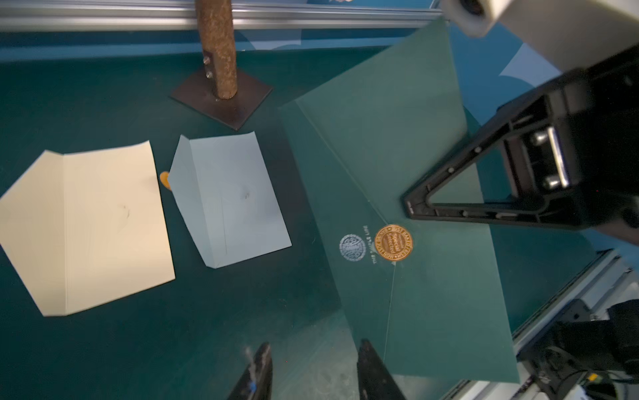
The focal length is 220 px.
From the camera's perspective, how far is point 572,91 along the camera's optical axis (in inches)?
3.72

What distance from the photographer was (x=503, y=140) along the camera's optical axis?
115mm

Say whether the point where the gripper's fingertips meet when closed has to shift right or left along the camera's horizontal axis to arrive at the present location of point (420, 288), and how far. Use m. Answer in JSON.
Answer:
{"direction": "right", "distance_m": 0.075}

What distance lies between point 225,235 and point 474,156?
297 millimetres

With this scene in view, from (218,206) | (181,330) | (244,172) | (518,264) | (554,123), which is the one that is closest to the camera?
(554,123)

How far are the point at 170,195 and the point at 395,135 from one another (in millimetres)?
319

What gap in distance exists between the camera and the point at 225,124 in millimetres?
396

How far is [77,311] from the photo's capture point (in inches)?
9.80

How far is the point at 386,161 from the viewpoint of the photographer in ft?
0.486

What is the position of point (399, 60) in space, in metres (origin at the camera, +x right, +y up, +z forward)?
(0.050, 0.087, 0.133)

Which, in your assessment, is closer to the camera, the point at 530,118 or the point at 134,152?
the point at 530,118

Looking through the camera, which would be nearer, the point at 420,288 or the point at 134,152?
the point at 420,288

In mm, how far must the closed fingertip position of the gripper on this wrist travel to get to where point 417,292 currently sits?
99

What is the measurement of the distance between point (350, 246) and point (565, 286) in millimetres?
521

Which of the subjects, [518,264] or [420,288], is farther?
[518,264]

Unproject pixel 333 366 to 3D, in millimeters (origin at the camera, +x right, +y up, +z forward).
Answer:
(24, -176, 284)

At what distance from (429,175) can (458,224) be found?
0.111ft

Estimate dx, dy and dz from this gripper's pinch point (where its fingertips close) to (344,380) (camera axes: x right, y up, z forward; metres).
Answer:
(0.037, -0.140, 0.186)

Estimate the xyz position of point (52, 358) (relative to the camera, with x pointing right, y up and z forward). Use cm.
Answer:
(-27.2, -13.5, 23.0)

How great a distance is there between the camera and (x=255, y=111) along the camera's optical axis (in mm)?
425

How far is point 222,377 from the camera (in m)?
0.255

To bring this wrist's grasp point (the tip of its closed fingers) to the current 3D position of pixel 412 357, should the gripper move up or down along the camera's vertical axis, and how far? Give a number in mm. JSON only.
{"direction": "down", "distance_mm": 52}

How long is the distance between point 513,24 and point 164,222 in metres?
0.376

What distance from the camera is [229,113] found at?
1.332 ft

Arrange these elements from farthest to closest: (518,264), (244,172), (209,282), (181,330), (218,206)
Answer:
(518,264) > (244,172) > (218,206) > (209,282) > (181,330)

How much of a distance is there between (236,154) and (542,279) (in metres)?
0.596

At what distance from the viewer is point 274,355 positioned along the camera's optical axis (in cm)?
27.5
